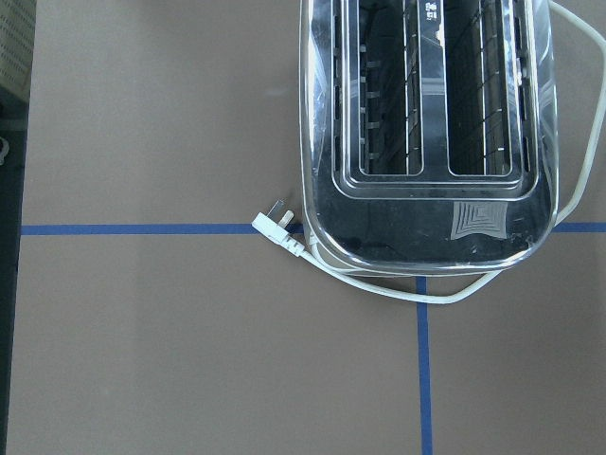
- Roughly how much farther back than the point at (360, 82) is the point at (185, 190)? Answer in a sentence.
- In this image, the point at (185, 190) is behind the point at (360, 82) by roughly 0.170 metres.
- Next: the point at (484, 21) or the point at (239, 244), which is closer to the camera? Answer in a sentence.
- Checking the point at (484, 21) against the point at (239, 244), the one with less depth is the point at (484, 21).
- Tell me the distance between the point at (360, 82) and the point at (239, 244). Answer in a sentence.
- Measured in 3D, the distance from the point at (360, 82) to the point at (239, 244) is 0.223 metres.
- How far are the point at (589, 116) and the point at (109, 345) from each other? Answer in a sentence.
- The distance from the point at (589, 116) to the point at (109, 345) is 0.523 metres.
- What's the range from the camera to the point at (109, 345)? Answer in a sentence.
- The z-distance from the camera to the point at (109, 345) is 0.431 metres.
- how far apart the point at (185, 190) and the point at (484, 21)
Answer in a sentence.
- In the real scene, the point at (185, 190) and the point at (484, 21) are separated by 0.306 metres, point to point.
